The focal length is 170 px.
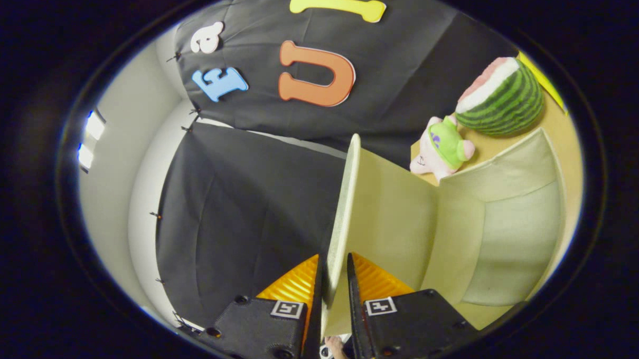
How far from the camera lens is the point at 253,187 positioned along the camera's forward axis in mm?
804

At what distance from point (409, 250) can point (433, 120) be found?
421mm

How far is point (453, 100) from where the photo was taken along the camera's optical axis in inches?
15.42

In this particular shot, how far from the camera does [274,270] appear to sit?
25.84 inches

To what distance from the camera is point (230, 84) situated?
0.633 meters

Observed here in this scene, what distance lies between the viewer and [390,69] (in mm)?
403

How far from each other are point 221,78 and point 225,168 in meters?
0.572

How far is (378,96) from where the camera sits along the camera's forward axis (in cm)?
52.8

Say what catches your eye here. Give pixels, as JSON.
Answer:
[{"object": "storage box lid", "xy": [351, 203]}]

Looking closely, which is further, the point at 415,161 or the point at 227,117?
the point at 227,117

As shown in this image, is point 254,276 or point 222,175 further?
point 222,175

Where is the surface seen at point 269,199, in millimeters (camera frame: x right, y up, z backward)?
(-245, -110, -794)

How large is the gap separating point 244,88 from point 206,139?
487 mm

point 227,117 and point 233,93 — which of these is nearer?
point 233,93

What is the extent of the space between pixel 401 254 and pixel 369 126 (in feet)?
2.118

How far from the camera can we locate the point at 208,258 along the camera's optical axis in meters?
0.611

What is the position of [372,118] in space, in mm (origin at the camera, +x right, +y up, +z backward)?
(214, 289, -635)

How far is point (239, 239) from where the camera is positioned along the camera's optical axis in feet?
2.274
